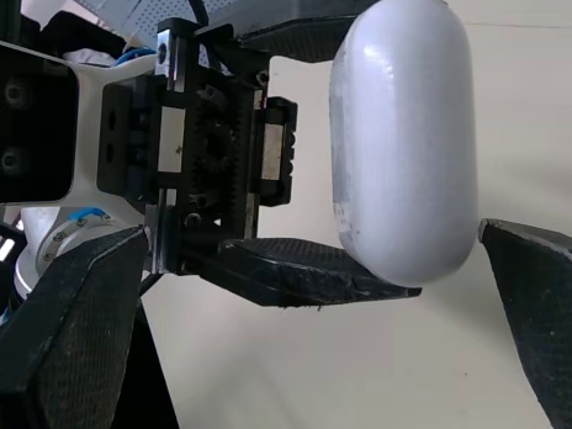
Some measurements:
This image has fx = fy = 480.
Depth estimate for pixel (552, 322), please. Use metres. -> 0.077 m.
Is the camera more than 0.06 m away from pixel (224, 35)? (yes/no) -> Yes.
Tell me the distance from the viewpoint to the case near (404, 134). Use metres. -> 0.073 m.
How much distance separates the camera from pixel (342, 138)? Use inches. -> 3.3 in.
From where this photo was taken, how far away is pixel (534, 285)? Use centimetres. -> 8.2 cm.
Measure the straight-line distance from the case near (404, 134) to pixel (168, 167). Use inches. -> 3.2 in.
